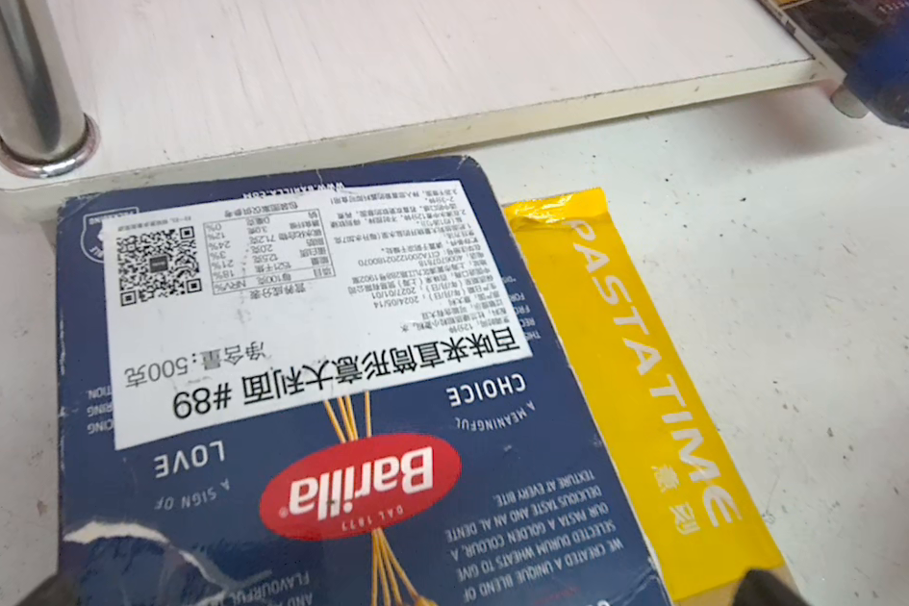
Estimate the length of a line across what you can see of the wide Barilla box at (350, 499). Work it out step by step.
Actual size ~ 13.9 cm
Endpoints: (60, 502), (625, 497)
Size in pixels = sqrt((625 - 60)**2 + (502 - 497)**2) = 565 px
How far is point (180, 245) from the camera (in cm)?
18.6
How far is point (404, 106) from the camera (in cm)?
25.1
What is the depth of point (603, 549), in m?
0.163
